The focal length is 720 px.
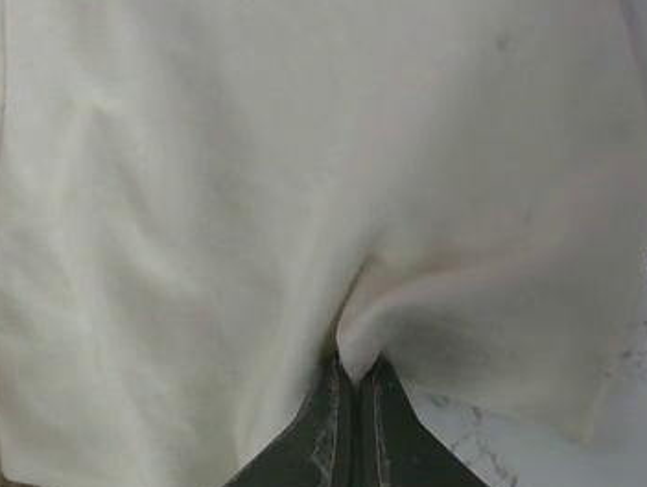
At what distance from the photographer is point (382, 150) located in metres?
0.134

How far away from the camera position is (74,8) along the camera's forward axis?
0.148 m

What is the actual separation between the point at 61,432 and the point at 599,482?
0.417 feet

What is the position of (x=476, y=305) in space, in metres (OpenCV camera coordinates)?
(0.029, 0.012, 0.133)

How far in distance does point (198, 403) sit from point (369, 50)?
86 millimetres

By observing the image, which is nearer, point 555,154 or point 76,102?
point 555,154

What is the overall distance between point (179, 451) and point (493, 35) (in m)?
0.114

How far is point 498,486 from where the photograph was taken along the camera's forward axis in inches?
5.87

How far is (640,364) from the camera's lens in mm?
132

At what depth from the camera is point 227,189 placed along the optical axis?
14.8 cm

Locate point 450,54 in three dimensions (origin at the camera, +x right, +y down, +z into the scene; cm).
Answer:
(2.2, -3.3, 12.6)

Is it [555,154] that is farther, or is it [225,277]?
[225,277]

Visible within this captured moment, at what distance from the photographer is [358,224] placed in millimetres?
138

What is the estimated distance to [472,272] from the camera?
0.133m

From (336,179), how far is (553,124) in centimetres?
4.2

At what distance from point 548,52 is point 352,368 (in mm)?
67

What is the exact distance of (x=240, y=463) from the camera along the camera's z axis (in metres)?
0.167

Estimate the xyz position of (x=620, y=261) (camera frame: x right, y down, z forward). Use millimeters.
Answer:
(54, 3, 128)

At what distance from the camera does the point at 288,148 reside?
143mm

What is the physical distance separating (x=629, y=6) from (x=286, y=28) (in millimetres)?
60

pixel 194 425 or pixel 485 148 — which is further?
pixel 194 425
